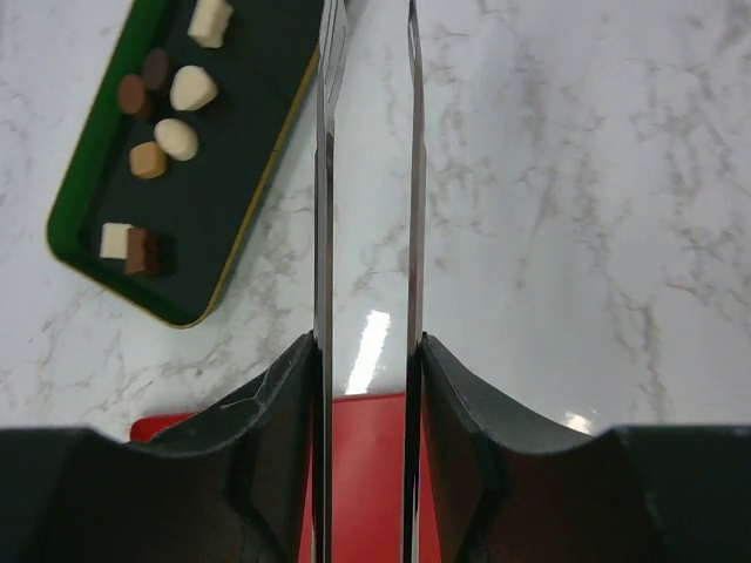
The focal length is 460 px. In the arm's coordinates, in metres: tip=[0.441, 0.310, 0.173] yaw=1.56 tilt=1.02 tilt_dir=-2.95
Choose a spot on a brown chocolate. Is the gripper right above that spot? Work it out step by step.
Brown chocolate: at (134, 100)
Where the gripper would land: (443, 344)
Offset right in the picture ≈ -0.238 m
Offset up in the picture ≈ 0.194 m
Picture right, in the arm's axes = (cos(yaw), sin(yaw)) = (cos(1.56), sin(1.56)) = (0.011, 1.000)
Picture up, in the arm's axes = (-sin(yaw), cos(yaw)) = (-1.000, 0.011)
Move = offset right · picture right + offset up · picture up = -0.238 · (0.011, 1.000) + 0.194 · (-1.000, 0.011) = (-0.197, -0.236) m
New position = tip + move = (0.441, 0.310) + (-0.197, -0.236) = (0.244, 0.074) m
Length of the move = √((-0.197)² + (-0.236)²) = 0.307 m
Lined up (within 0.02 m)? 0.307 ≥ 0.02, so no
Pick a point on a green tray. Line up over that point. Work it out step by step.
Green tray: at (202, 204)
Where the gripper would land: (443, 344)
Offset right in the picture ≈ -0.186 m
Offset up in the picture ≈ 0.110 m
Picture right, in the arm's axes = (cos(yaw), sin(yaw)) = (cos(1.56), sin(1.56)) = (0.011, 1.000)
Picture up, in the arm's axes = (-sin(yaw), cos(yaw)) = (-1.000, 0.011)
Move = offset right · picture right + offset up · picture up = -0.186 · (0.011, 1.000) + 0.110 · (-1.000, 0.011) = (-0.112, -0.185) m
New position = tip + move = (0.441, 0.310) + (-0.112, -0.185) = (0.329, 0.125) m
Length of the move = √((-0.112)² + (-0.185)²) = 0.216 m
Lined up before moving (within 0.02 m)? 0.216 ≥ 0.02, so no
